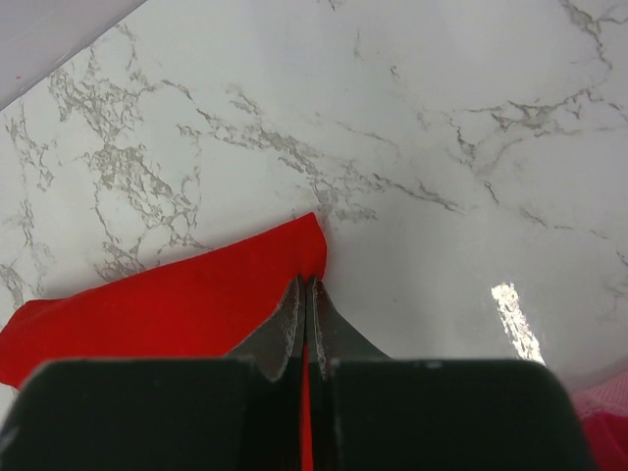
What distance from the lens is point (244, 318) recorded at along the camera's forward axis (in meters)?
0.162

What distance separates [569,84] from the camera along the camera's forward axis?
0.122 meters

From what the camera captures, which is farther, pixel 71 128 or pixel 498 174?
pixel 71 128

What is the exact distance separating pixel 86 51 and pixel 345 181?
0.140 metres

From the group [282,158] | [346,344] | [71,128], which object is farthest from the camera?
[71,128]

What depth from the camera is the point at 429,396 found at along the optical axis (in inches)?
1.25

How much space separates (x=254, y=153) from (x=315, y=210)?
0.035 m

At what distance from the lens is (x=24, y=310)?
195mm

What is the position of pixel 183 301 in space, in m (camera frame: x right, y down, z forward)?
(-0.056, 0.028, 0.167)

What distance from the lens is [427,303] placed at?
0.463 feet

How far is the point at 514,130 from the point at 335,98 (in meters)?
0.064

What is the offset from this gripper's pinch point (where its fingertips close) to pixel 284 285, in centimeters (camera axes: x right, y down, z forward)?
(-1.0, -0.1, 0.7)

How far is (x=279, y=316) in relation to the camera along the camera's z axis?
0.342 feet

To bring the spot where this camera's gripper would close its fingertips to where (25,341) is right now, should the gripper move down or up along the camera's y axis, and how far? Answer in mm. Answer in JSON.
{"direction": "down", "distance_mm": 31}

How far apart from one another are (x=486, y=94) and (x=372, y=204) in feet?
0.176

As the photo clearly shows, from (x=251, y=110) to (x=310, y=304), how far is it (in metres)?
0.086

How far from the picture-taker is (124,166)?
0.583 ft

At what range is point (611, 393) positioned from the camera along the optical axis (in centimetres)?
11.9

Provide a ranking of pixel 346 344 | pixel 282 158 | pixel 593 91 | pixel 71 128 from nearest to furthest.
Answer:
pixel 346 344 → pixel 593 91 → pixel 282 158 → pixel 71 128

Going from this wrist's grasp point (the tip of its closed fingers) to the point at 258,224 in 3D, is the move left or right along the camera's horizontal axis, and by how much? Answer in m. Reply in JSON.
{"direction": "left", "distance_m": 0.020}

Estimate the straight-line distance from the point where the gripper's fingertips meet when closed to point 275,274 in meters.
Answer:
0.016

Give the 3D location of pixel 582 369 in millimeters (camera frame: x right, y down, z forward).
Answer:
(91, 45, 127)

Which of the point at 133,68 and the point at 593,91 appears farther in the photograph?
the point at 133,68

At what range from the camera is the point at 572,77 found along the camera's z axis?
12.1 centimetres

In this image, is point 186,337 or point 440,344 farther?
point 186,337

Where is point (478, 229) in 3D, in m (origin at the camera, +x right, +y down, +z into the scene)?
(0.058, -0.003, 0.134)

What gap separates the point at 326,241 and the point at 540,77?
0.092 m
